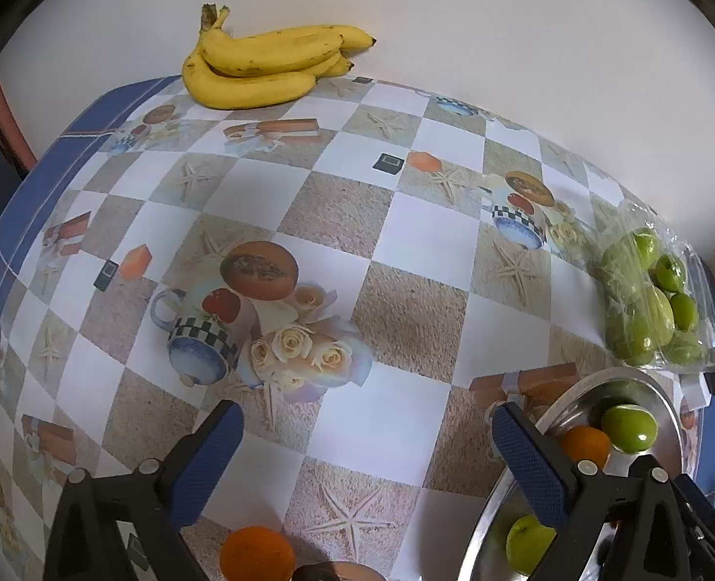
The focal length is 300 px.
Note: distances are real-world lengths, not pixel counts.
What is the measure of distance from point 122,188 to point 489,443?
369mm

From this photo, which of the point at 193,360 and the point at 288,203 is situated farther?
the point at 288,203

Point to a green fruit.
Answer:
(629,429)

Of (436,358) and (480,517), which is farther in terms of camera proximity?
(436,358)

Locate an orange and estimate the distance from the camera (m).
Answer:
(257, 560), 0.088 m

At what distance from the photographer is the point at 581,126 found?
0.25 meters

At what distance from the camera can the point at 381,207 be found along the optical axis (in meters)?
0.21

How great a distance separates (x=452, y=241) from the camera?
20.2 centimetres

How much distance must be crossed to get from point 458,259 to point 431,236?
2.5cm

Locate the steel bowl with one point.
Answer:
(663, 401)

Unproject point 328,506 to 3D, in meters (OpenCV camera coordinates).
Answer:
(-0.016, 0.114, 0.130)

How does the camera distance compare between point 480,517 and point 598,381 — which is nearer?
point 480,517

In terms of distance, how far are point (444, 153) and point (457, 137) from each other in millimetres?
36

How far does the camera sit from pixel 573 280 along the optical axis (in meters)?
0.20

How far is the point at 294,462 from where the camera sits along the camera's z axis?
0.457 ft

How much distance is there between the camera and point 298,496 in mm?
131

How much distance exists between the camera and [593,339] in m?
0.18

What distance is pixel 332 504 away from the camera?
13.0cm

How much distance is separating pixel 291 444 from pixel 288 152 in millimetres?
220

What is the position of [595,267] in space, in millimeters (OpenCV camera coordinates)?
(213, -25, 207)
